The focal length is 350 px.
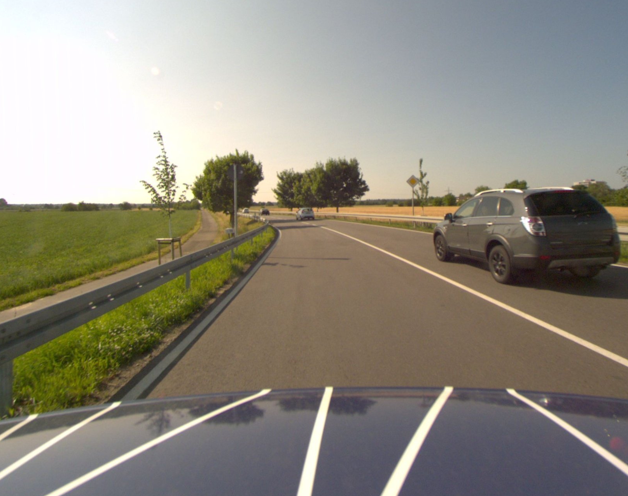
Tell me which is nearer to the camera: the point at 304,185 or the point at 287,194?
the point at 304,185

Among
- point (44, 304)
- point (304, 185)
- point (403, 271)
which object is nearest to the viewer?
point (403, 271)

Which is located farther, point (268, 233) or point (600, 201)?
point (268, 233)

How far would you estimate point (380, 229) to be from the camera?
22.4 m

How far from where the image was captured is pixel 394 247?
13330 mm

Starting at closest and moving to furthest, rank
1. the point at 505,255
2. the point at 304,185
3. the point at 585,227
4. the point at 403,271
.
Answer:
the point at 585,227 < the point at 505,255 < the point at 403,271 < the point at 304,185

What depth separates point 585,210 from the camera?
4.64 meters

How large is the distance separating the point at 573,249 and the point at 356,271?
17.1 feet

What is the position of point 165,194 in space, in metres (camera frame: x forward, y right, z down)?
(12.36, -5.12, -1.86)

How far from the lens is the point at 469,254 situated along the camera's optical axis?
7.54 m

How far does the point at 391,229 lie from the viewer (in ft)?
71.8

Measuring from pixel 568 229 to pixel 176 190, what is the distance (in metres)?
11.6

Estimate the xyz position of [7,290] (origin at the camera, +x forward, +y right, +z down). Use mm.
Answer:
(14873, -12100, 1606)

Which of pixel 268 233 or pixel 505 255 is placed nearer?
pixel 505 255

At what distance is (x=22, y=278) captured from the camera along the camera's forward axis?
662 inches

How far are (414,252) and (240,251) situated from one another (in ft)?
19.9

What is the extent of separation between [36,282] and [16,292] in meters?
1.42

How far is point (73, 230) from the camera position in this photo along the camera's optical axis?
47.2m

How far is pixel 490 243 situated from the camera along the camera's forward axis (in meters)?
6.59

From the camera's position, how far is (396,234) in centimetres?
1844

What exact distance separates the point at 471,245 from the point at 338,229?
16.5 m

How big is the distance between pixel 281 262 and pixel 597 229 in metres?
8.30

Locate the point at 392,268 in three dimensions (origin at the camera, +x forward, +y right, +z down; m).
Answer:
(9.37, 2.08, 0.50)
